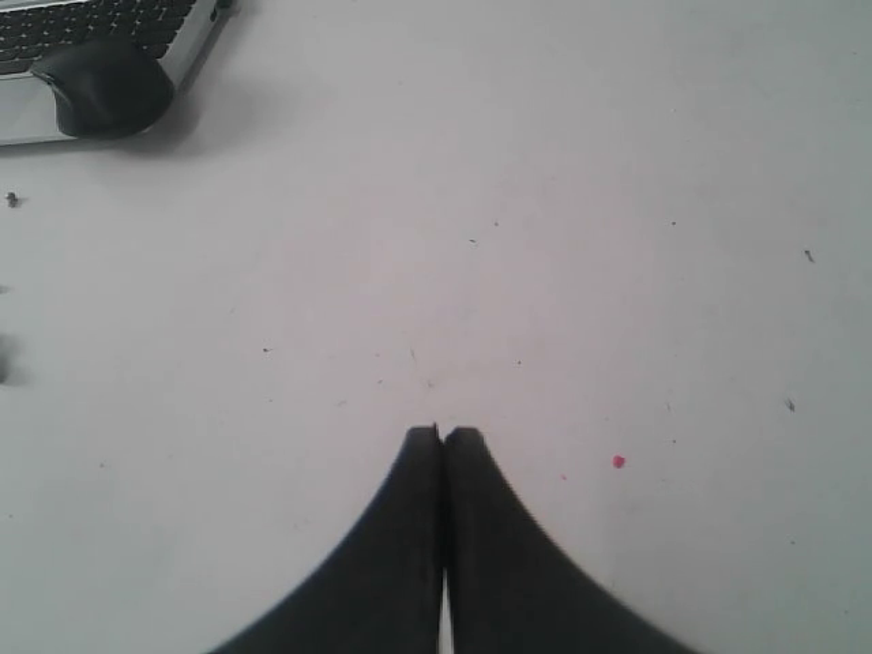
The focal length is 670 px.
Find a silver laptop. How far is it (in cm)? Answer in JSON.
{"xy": [170, 27], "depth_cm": 47.5}
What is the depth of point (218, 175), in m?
0.38
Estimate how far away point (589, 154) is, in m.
0.35
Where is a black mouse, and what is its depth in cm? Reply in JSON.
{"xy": [113, 91], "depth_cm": 38.1}
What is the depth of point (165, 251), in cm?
33.9
